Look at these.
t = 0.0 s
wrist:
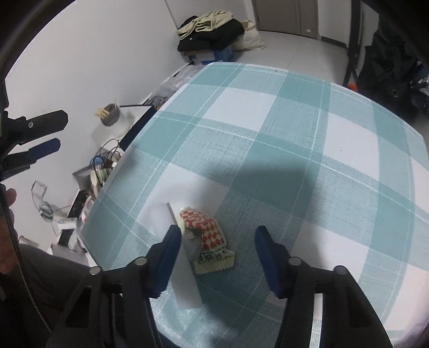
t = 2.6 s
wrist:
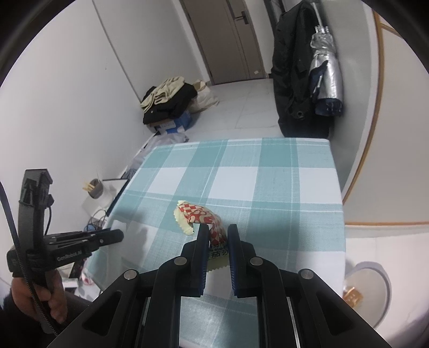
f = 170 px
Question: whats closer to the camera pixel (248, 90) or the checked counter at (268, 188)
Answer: checked counter at (268, 188)

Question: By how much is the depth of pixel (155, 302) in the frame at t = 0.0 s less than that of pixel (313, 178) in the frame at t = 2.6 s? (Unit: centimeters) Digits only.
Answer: 11.5

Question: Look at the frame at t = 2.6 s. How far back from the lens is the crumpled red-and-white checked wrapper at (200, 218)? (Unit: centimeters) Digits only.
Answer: 12.3

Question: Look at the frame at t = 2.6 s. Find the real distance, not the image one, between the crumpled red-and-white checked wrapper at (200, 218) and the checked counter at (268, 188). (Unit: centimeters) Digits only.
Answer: 15.8

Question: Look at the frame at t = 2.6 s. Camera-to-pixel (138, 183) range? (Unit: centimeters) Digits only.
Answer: 36.0

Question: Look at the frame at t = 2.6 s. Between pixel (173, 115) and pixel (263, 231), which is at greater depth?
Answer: pixel (173, 115)

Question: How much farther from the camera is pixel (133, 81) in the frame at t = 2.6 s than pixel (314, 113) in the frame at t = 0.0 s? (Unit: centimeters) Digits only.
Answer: 90.1

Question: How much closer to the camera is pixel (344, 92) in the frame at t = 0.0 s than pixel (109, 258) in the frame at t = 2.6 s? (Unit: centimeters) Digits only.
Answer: 8.0

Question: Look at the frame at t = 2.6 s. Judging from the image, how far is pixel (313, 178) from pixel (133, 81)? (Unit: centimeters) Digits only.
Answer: 148.8

